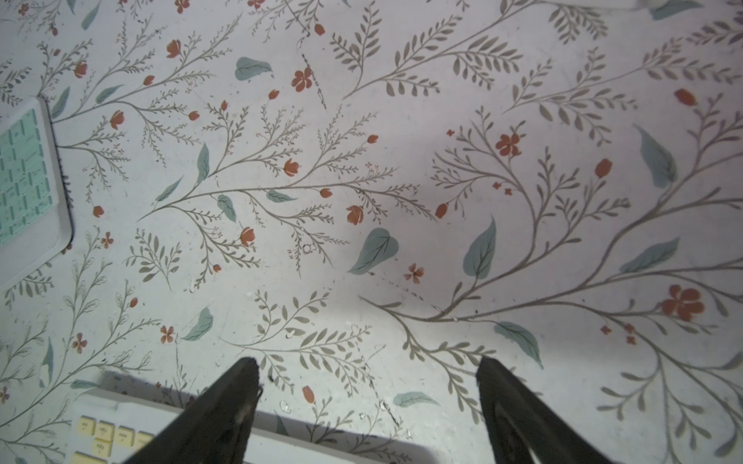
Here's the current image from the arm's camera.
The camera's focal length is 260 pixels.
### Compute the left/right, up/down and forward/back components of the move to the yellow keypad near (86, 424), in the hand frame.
left: 7.6 in, down: 4.0 in and forward: 1.5 in

